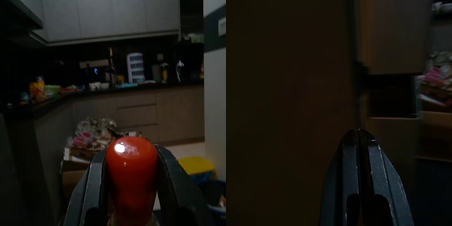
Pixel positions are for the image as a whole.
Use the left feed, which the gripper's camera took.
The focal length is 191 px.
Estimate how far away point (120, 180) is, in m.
0.08
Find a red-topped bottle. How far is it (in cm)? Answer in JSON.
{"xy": [131, 165], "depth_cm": 8.1}
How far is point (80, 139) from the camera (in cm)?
141.6
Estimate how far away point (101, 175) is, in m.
0.08
